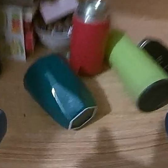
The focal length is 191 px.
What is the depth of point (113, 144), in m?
0.226
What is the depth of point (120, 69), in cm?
30.7
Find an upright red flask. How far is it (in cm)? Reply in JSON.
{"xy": [90, 40], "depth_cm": 29.6}
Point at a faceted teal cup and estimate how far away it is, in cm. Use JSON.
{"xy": [62, 91], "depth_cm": 22.2}
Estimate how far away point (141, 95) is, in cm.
25.0
